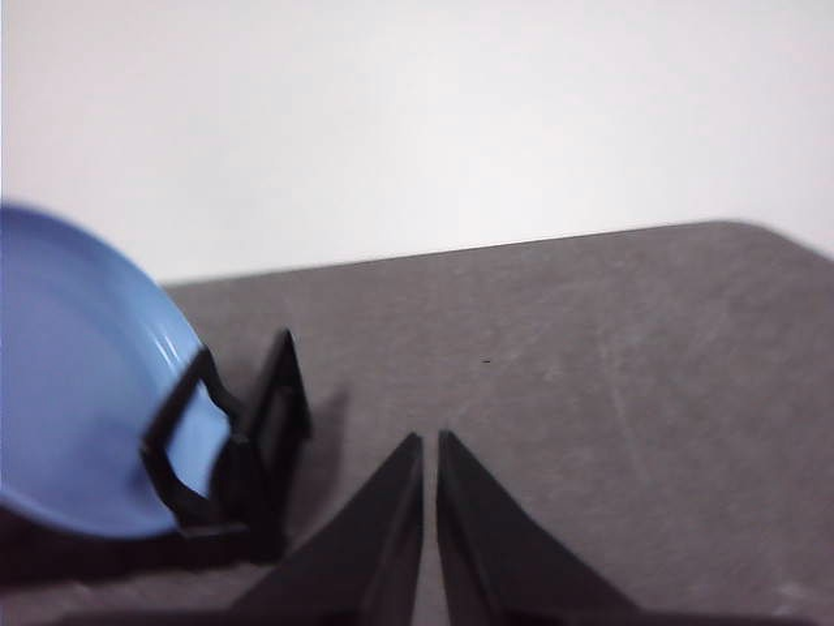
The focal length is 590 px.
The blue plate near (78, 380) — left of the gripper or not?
Yes.
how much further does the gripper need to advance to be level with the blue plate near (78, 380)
Roughly 196 mm.
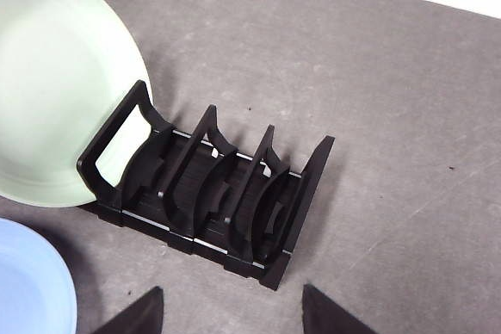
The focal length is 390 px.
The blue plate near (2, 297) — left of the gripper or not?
Yes.
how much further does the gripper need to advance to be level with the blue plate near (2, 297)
Roughly 163 mm.
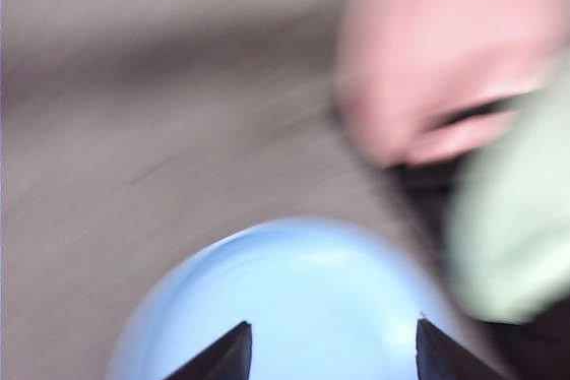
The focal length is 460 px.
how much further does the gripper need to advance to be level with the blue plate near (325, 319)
Roughly 155 mm.
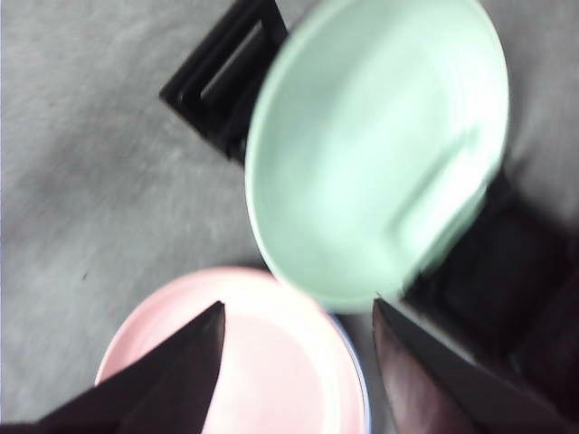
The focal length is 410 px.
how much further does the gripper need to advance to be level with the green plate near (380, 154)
Roughly 161 mm.
